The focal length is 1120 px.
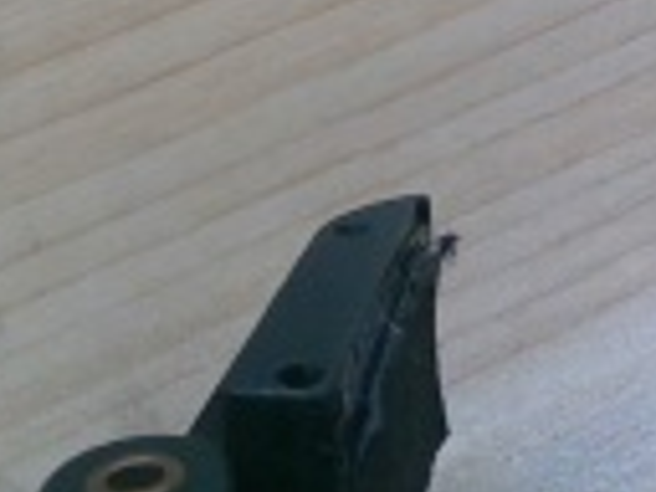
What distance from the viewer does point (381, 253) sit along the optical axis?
0.280 ft

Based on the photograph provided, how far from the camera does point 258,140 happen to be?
161 mm

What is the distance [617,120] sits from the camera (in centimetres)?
15.4

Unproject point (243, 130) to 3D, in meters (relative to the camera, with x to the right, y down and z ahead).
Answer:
(-0.011, -0.016, 0.162)

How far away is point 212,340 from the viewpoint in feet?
0.48

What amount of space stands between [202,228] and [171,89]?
2.4cm

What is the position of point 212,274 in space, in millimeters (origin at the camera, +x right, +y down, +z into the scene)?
(-14, 4, 151)

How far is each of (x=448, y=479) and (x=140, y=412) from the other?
38 mm

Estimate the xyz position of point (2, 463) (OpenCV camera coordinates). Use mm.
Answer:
(-37, 26, 143)

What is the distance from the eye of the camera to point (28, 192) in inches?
6.38

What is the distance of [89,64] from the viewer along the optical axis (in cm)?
17.2

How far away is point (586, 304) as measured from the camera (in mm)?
141

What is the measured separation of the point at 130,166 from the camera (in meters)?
0.16

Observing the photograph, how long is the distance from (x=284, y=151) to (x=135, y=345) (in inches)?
1.31

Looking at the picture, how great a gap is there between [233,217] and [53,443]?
0.04 m

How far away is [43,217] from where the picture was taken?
159mm
